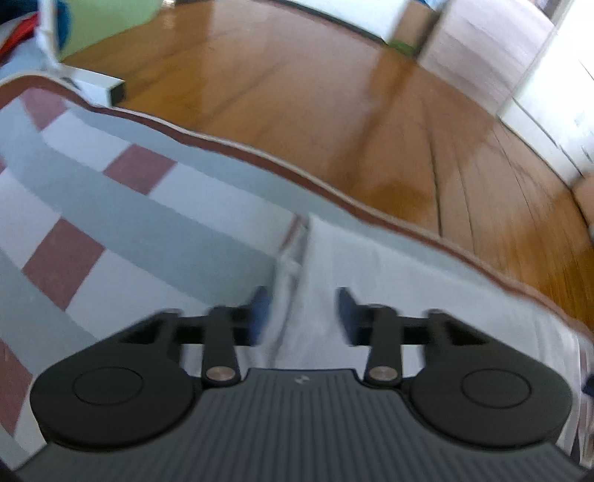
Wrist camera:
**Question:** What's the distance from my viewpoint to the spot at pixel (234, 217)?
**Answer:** Roughly 25.1 centimeters.

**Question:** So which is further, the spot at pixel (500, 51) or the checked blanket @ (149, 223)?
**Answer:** The farther one is the spot at pixel (500, 51).

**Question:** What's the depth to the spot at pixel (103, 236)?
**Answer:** The spot at pixel (103, 236) sits about 19.9 centimeters away.

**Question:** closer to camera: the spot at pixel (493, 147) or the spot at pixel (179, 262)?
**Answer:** Closer: the spot at pixel (179, 262)

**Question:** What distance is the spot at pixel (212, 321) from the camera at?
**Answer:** 9.1 centimeters, roughly.

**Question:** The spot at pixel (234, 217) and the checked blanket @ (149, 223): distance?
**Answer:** Around 8.0 centimeters, point to point.

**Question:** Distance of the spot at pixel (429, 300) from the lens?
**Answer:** The depth is 23.6 centimeters.

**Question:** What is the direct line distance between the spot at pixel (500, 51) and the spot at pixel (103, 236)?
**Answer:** I get 136.9 centimeters.

